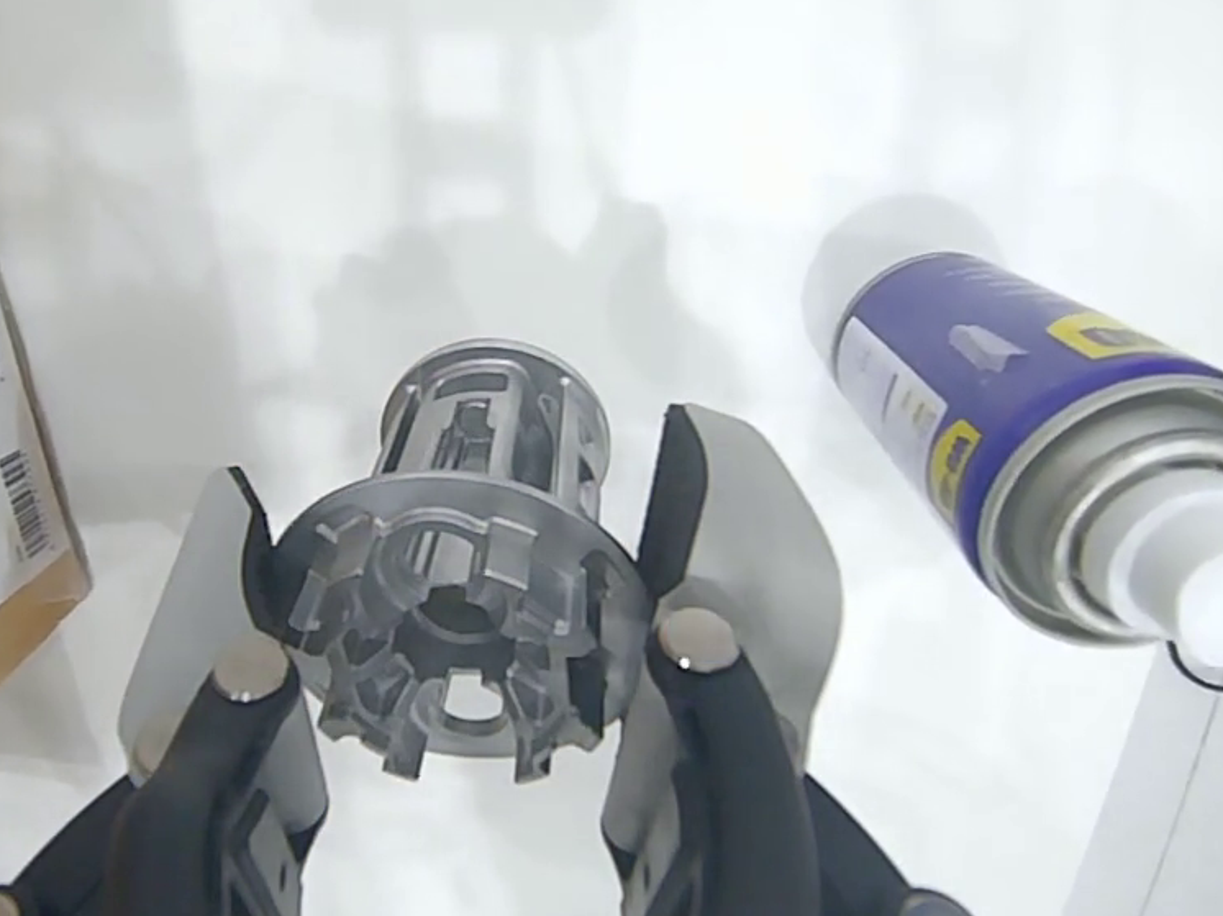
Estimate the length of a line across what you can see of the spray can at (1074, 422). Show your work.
Actual size: about 4.7 cm
Endpoints: (994, 592), (1121, 324)
Size in pixels = sqrt((1121 - 994)^2 + (592 - 324)^2) = 297 px
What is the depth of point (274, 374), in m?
0.225
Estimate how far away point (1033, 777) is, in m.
0.242
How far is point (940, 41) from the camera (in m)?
0.171
